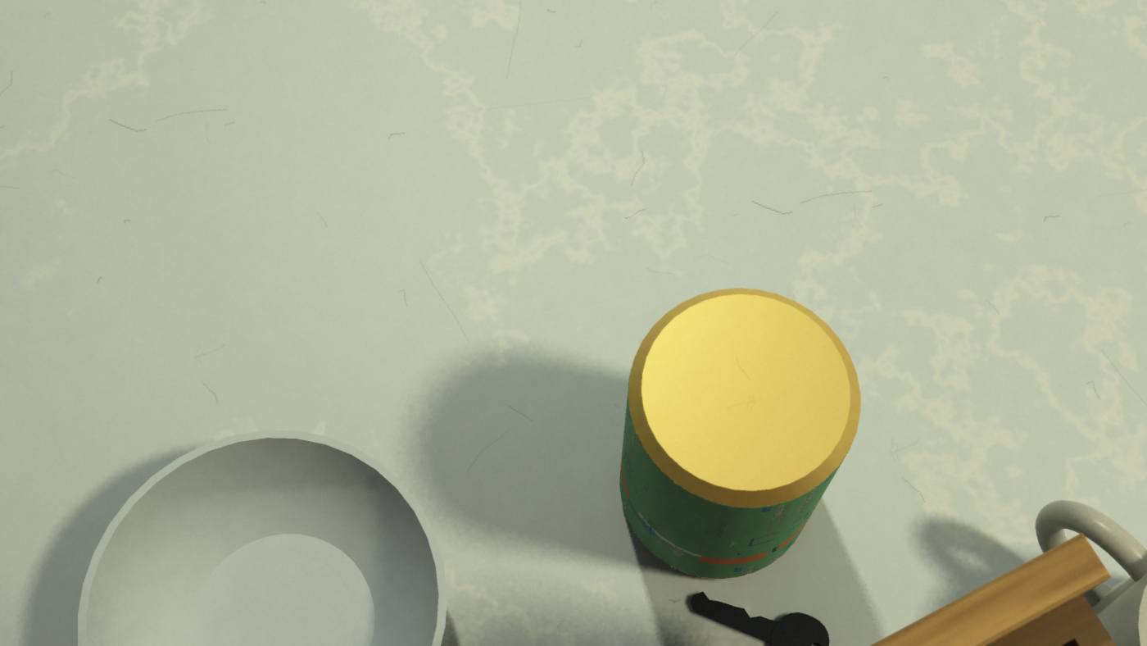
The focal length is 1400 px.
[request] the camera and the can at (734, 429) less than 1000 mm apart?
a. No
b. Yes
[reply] b. Yes
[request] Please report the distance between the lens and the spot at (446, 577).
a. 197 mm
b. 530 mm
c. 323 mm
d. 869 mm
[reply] b. 530 mm
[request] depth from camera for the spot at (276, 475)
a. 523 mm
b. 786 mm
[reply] a. 523 mm
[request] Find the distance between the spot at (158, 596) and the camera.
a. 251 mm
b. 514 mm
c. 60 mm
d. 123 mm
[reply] b. 514 mm
